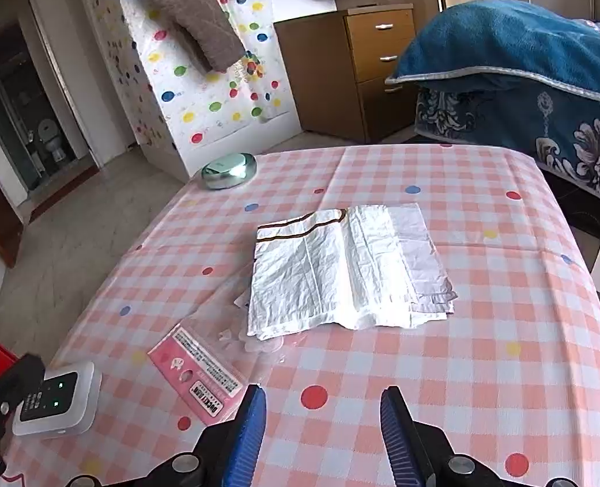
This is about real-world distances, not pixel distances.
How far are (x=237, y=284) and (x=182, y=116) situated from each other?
128.8cm

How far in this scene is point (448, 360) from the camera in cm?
17.7

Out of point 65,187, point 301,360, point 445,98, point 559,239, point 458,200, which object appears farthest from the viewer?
point 65,187

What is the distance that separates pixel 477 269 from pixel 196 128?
1391mm

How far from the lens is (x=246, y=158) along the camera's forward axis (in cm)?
42.3

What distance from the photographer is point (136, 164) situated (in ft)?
7.241

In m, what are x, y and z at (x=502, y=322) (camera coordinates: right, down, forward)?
(0.123, 0.044, 0.187)

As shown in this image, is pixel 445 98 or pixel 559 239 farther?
pixel 445 98

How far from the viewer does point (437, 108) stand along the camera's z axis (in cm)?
54.4

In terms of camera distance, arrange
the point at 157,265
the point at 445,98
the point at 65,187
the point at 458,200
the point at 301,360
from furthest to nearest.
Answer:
the point at 65,187 → the point at 445,98 → the point at 157,265 → the point at 458,200 → the point at 301,360

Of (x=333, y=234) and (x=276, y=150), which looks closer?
(x=333, y=234)

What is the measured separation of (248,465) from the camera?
0.082 meters

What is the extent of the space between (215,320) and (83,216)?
78.08 inches

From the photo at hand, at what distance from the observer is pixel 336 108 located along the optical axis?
4.723ft

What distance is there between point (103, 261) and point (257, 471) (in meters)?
1.372

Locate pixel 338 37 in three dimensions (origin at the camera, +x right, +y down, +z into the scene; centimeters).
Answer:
(12.8, -80.0, 119.1)

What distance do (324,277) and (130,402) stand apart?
15.7cm

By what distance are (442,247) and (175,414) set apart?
21.9 cm

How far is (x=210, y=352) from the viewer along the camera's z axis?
0.220 metres

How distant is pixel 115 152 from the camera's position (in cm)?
265.8

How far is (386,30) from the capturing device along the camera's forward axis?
1.205 m

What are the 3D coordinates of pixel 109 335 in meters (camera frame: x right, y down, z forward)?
(-0.163, 0.071, 0.263)

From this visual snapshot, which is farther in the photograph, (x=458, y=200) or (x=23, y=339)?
(x=23, y=339)
